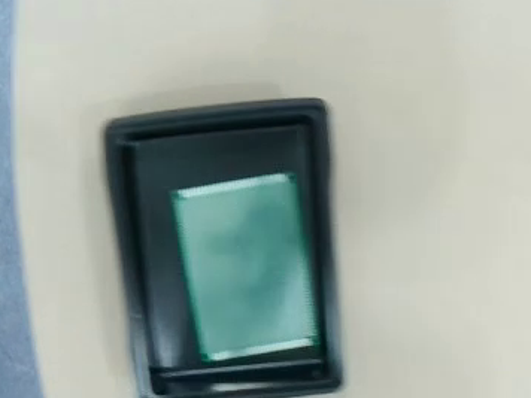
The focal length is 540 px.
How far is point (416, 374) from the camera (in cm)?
38.3
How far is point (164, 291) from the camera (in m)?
0.352
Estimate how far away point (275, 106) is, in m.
0.307
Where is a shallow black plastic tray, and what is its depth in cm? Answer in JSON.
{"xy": [166, 152], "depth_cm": 33.5}
